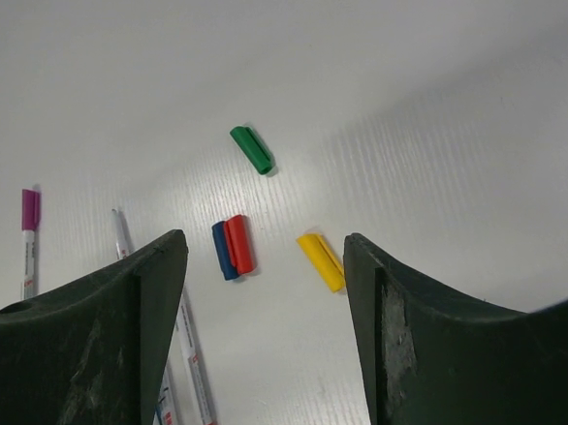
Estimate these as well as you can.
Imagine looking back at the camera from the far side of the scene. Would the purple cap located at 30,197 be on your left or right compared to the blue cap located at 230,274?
right

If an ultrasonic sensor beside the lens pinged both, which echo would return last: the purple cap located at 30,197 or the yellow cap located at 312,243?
the purple cap

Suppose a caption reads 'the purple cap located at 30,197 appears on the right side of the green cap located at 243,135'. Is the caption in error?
yes

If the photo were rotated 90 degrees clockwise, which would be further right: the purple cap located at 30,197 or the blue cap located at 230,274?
the purple cap

